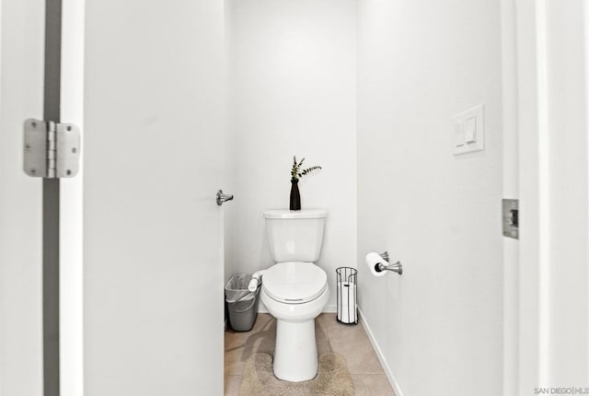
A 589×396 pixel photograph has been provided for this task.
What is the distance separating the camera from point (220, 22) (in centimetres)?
116

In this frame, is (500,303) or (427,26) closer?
(500,303)

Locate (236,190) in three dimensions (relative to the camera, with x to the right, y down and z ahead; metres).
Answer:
(-0.43, -0.06, 2.13)

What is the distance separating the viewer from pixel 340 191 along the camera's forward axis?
6.99 ft

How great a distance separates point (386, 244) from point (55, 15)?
1.37m

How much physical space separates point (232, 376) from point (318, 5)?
8.03ft

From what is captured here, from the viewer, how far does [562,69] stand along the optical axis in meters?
0.37

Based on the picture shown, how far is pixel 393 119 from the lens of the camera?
136 cm

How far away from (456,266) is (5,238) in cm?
97

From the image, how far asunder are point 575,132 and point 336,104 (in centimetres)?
189

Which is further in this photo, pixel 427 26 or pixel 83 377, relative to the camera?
pixel 427 26

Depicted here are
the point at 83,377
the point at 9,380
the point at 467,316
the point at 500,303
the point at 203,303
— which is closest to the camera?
the point at 9,380

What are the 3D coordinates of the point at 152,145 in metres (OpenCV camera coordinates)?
(-0.33, -0.12, 0.67)

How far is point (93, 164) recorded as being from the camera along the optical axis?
489mm

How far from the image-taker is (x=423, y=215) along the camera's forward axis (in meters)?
1.03

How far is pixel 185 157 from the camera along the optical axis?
0.83 metres

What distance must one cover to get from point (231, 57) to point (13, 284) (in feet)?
6.64

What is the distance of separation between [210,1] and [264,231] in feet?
4.76

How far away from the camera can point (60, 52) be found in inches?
18.2

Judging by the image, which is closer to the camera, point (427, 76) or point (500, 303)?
point (500, 303)

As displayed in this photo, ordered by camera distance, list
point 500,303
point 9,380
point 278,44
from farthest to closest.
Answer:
point 278,44, point 500,303, point 9,380

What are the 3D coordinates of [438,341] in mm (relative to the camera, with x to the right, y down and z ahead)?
(458, 455, 916)

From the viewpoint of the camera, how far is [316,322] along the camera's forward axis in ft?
6.33
